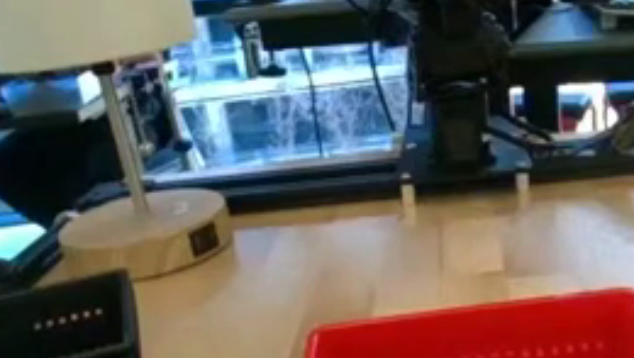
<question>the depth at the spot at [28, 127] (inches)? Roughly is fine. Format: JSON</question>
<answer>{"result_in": 83}</answer>
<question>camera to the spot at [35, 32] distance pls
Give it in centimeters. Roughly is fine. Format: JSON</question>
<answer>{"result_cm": 62}</answer>
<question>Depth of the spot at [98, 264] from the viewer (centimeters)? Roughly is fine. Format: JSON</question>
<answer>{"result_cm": 66}</answer>
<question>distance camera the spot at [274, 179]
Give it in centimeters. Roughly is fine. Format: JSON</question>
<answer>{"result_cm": 82}</answer>
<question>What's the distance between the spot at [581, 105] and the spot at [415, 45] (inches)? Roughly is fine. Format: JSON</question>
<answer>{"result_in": 17}</answer>
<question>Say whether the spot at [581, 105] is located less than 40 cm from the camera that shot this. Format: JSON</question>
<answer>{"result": false}</answer>
